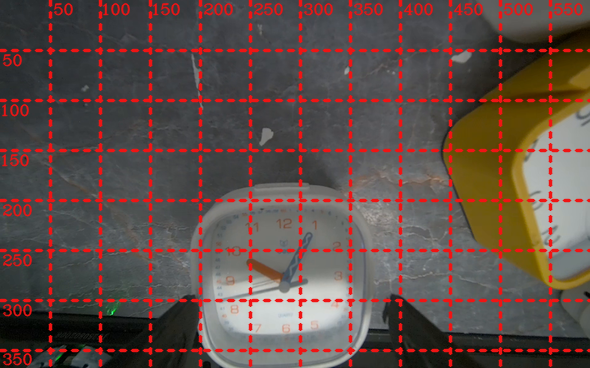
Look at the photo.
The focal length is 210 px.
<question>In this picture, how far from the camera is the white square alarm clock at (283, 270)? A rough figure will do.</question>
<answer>4 inches</answer>
